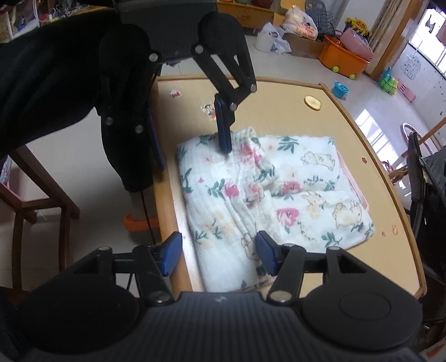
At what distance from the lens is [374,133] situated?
125.8 cm

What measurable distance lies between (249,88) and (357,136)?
29.0 centimetres

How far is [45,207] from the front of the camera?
486 mm

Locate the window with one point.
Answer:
(426, 47)

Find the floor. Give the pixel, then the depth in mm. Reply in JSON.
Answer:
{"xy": [365, 122], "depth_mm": 1295}

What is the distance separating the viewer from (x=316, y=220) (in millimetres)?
200

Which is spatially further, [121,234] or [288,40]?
[288,40]

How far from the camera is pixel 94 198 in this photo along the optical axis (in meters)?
0.63

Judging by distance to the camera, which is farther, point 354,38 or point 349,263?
point 354,38

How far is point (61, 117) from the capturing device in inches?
9.08

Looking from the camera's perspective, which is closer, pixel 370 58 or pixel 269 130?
pixel 269 130

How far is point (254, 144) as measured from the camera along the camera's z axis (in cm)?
22.1

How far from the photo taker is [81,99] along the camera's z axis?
23.8 cm

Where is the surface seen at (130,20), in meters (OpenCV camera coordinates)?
(-0.073, -0.135, 0.115)

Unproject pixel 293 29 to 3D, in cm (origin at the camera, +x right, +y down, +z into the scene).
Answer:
(66.2, -143.7, 138.5)

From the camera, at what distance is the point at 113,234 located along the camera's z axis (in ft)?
1.93

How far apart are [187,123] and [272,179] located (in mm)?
137

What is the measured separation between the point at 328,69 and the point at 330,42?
300 mm

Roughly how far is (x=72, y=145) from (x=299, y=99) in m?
0.88
